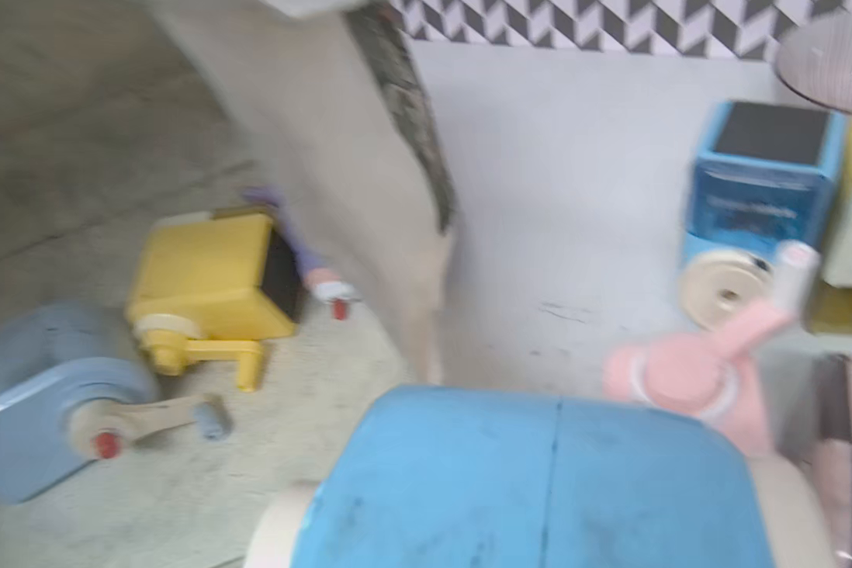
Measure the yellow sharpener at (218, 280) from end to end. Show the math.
True span ≈ 7.7 cm
Edges: (203, 360), (232, 214)
Apparent span = √((232 − 203)² + (360 − 214)²) = 149 px
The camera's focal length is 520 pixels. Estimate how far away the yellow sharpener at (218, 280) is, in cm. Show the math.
Depth = focal length × true span / apparent span = 520 × 7.7 / 149 = 26.9 cm
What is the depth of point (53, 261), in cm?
29.5
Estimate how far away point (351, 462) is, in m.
0.074
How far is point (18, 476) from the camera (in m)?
0.249
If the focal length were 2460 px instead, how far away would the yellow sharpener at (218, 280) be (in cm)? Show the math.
Depth = focal length × true span / apparent span = 2460 × 7.7 / 149 = 127.1 cm
